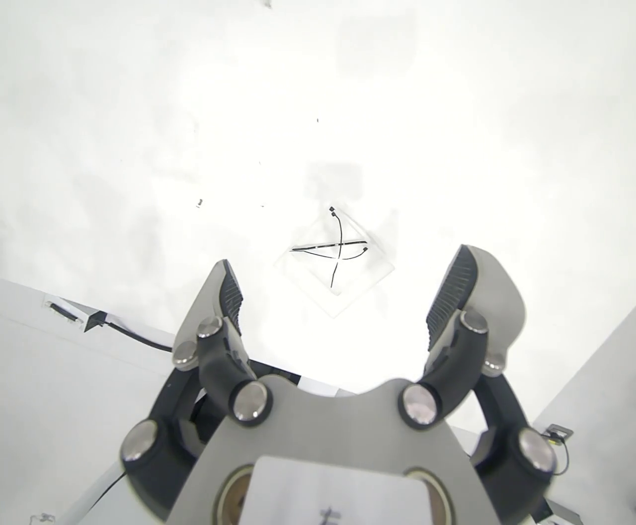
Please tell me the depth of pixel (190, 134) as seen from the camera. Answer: 23.8 cm
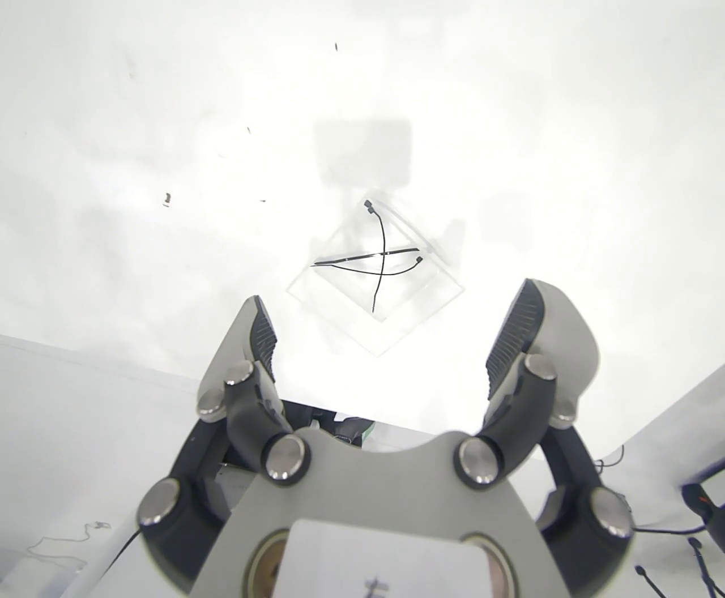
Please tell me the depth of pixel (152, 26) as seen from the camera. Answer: 14.9 cm
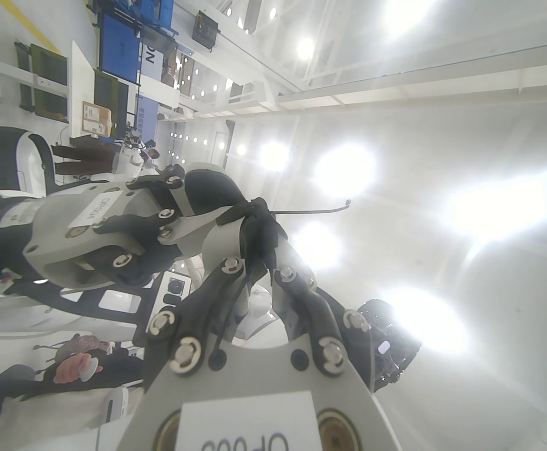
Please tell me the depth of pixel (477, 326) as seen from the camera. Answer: 153.4 cm
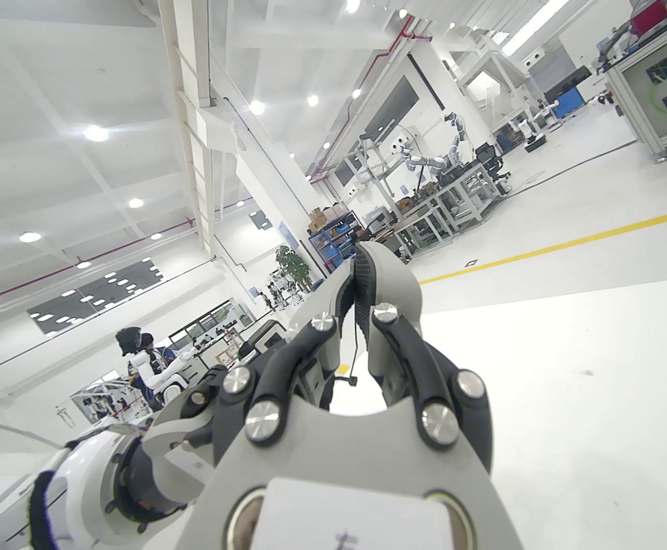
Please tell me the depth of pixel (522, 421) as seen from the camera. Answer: 28.8 cm
